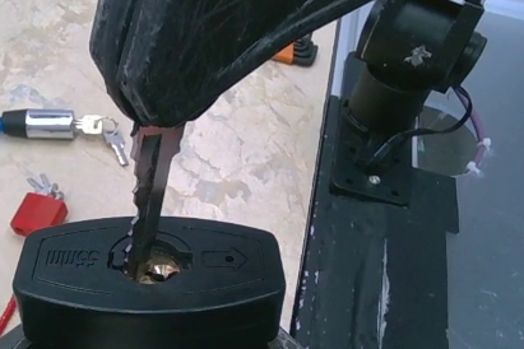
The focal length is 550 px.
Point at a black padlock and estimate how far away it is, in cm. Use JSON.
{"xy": [154, 340], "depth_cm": 11.0}
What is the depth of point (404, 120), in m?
0.484
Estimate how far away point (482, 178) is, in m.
0.500
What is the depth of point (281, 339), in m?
0.124
